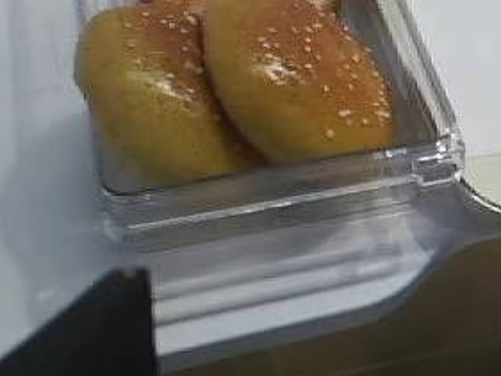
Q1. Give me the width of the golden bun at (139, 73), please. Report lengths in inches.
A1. roughly 1.7 inches

